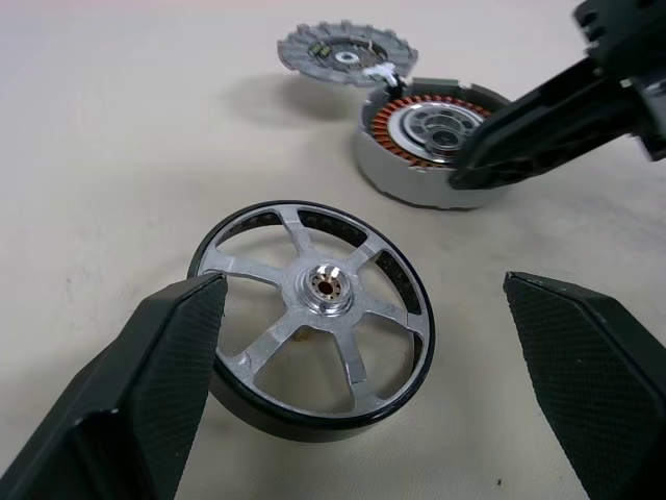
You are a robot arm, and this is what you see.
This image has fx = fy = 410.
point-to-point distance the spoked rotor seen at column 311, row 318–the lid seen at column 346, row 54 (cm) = 19.4
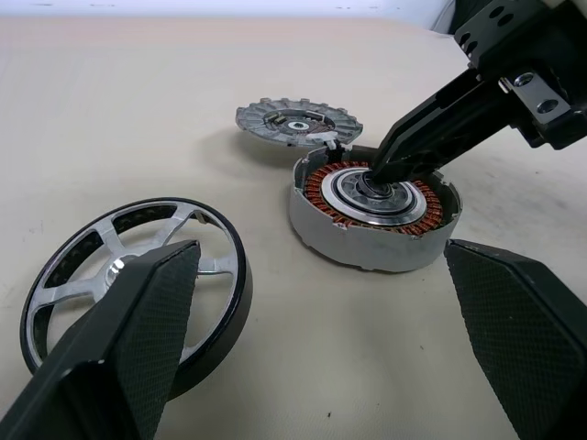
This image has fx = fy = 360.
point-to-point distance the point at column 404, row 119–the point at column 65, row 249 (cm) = 16.8
